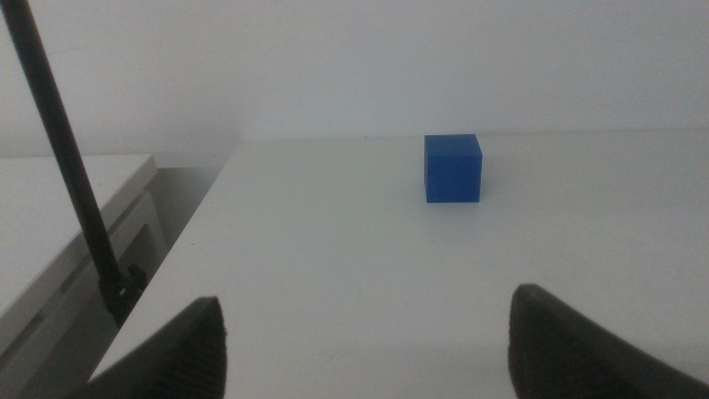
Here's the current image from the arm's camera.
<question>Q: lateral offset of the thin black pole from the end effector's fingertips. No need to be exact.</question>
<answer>Left 24 cm</answer>
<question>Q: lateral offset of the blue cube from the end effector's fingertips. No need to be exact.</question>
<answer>Right 9 cm</answer>
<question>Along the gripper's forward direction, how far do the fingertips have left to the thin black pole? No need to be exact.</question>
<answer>29 cm</answer>
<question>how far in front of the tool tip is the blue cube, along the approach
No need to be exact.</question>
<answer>34 cm</answer>
